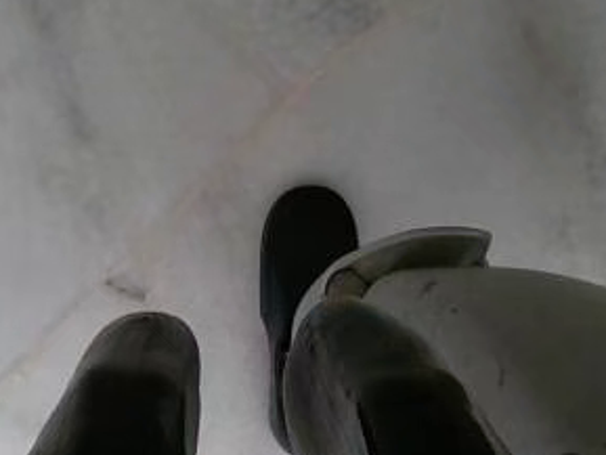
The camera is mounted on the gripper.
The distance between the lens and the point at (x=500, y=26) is 66 centimeters.
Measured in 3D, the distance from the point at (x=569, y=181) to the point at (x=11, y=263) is 42 centimeters.
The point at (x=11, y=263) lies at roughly 63 centimeters from the camera.
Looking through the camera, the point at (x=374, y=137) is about 65 centimeters away.
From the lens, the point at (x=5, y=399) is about 63 centimeters away.
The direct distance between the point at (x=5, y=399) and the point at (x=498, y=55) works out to 45 centimeters.
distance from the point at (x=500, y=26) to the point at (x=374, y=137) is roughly 12 centimeters
